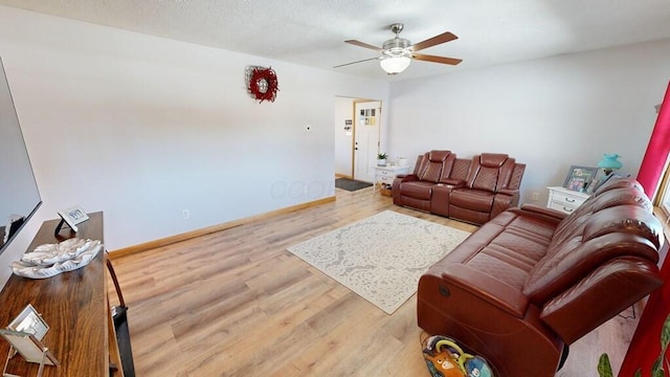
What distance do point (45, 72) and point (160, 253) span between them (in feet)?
6.53

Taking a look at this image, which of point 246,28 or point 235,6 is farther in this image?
point 246,28

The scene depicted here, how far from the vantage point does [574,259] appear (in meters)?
1.27

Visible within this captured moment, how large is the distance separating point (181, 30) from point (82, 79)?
40.8 inches

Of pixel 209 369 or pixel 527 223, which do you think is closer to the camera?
pixel 209 369

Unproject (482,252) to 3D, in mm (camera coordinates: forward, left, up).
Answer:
(2012, -1152, -504)

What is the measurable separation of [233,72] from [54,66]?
1663 mm

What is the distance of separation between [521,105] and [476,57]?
1124 millimetres

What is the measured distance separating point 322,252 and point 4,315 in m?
2.31

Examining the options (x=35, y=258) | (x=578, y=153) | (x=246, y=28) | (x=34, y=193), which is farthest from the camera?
(x=578, y=153)

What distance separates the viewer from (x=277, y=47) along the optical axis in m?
3.15

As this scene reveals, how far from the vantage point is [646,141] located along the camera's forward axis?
10.1 feet

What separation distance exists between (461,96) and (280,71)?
3.16 meters

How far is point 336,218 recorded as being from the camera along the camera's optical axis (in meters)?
4.11

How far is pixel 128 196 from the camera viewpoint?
2.86 meters

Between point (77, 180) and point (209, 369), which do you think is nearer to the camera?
point (209, 369)

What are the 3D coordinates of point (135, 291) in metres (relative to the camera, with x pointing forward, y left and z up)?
(2.28, 1.77, -0.92)

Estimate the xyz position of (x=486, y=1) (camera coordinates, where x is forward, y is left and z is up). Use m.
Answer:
(2.00, -1.18, 1.45)

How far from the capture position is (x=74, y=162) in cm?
253

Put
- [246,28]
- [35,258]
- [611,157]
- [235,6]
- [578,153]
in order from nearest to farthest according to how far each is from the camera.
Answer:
[35,258]
[235,6]
[246,28]
[611,157]
[578,153]

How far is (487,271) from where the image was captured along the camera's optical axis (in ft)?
5.73

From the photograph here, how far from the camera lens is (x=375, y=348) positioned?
172 centimetres

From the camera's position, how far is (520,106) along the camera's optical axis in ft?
13.0
